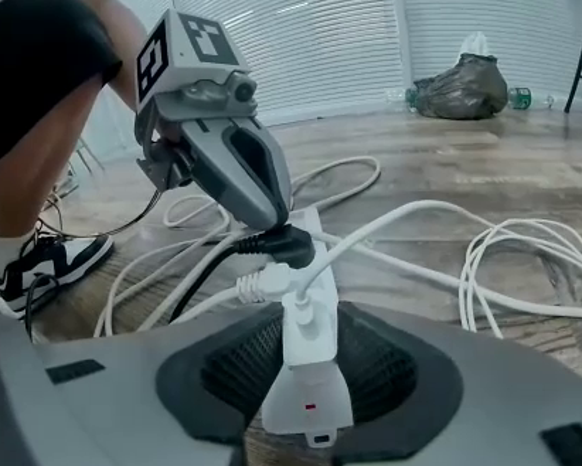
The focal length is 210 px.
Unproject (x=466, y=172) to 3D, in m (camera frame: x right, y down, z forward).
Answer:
(0.294, -0.093, 0.279)

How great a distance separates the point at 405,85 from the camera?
688 mm

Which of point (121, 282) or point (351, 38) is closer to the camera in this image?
point (121, 282)

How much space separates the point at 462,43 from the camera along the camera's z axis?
0.49 m

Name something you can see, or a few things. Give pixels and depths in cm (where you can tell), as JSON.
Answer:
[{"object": "black plug", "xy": [276, 244], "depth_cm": 16.9}, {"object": "white plug", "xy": [255, 286]}]

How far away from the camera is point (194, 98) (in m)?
0.14

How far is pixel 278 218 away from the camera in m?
0.17

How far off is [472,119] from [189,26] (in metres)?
0.76

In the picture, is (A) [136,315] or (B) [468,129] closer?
(A) [136,315]

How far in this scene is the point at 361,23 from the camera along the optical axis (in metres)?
0.59

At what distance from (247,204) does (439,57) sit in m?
1.03

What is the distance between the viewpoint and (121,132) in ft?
4.55

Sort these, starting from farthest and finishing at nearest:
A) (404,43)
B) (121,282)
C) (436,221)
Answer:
(404,43)
(121,282)
(436,221)

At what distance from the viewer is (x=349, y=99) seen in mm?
833

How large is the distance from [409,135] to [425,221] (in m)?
0.36

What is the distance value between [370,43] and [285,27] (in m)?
0.40

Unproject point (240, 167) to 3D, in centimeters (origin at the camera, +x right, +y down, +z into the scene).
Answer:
(-4.1, -5.0, 16.1)

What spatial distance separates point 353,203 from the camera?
0.30 meters
